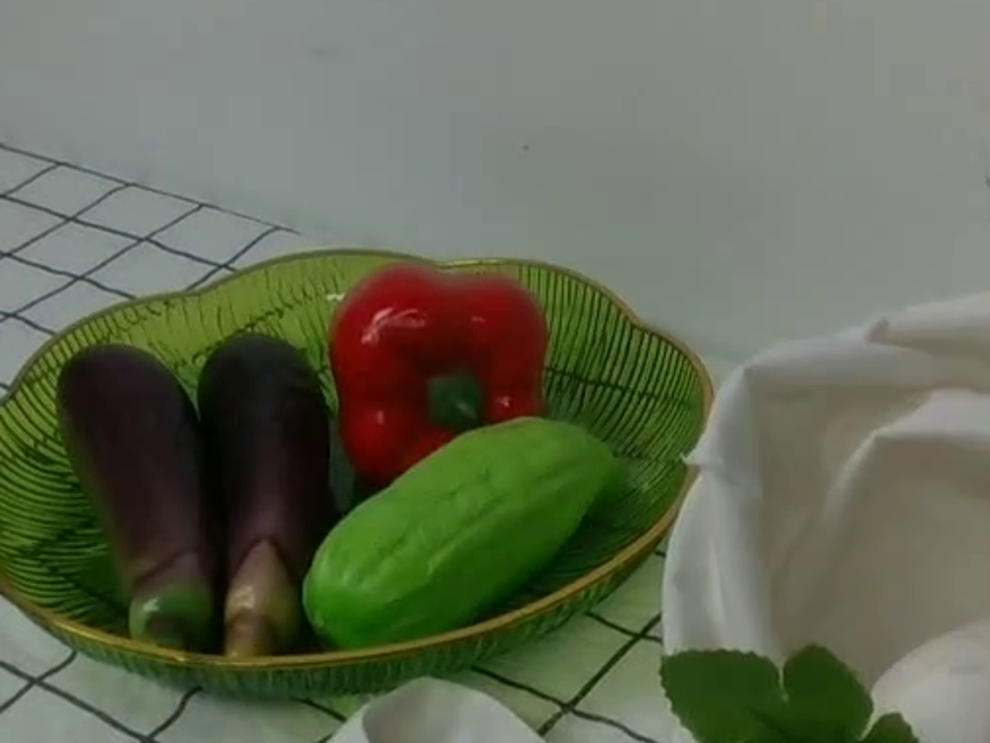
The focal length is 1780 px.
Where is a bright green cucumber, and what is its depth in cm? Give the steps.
Position in the image: (452, 537)
Opposite edges: (413, 469), (503, 597)
Apparent size = sqrt((503 - 413)^2 + (597 - 469)^2) = 156 px
Actual size: about 4.5 cm
Depth = focal length * actual size / apparent size = 1780 * 4.5 / 156 = 51.3 cm
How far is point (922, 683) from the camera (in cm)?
42.2
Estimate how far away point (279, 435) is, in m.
0.52
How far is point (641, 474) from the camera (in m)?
0.56
